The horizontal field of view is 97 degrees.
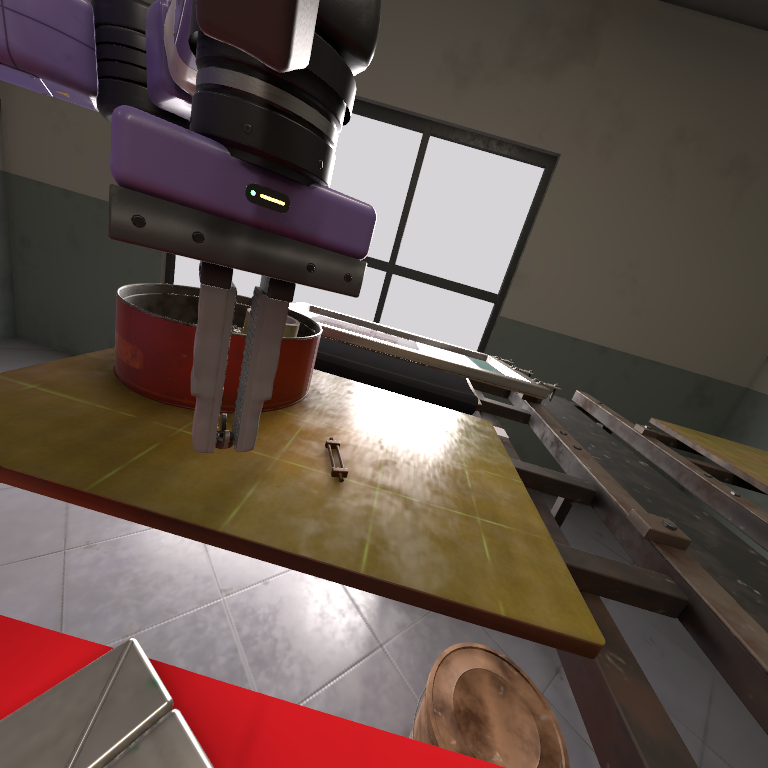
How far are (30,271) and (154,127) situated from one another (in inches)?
128.76

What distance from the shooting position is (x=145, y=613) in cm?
104.2

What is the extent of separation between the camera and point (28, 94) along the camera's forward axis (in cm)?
199.1

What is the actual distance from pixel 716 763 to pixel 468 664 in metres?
1.039

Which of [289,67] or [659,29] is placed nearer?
[289,67]

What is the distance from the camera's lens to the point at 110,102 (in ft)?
1.075

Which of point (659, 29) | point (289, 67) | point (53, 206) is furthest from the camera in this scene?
point (53, 206)

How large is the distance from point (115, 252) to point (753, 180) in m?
3.756

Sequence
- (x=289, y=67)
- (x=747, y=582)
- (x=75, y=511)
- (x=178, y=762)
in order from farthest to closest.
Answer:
(x=75, y=511) > (x=747, y=582) > (x=178, y=762) > (x=289, y=67)

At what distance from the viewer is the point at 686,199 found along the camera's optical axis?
1.840m

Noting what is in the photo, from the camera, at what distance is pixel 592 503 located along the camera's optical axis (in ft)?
1.665

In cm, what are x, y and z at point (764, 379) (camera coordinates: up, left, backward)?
(2.7, -227.3, -201.3)

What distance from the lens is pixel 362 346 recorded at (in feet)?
2.544

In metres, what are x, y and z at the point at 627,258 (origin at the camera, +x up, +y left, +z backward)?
(0.726, -1.409, -1.950)

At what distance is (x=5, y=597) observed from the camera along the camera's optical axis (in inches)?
38.69

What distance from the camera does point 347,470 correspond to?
0.336m

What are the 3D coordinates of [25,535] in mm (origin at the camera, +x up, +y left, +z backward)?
(-523, 1237, -1163)

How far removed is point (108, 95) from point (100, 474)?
1.178 ft

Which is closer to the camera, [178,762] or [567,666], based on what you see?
[178,762]

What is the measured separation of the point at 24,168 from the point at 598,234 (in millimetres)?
3525

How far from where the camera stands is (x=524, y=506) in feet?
1.240

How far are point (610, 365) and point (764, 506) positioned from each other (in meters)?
1.051

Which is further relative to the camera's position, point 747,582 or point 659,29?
point 659,29
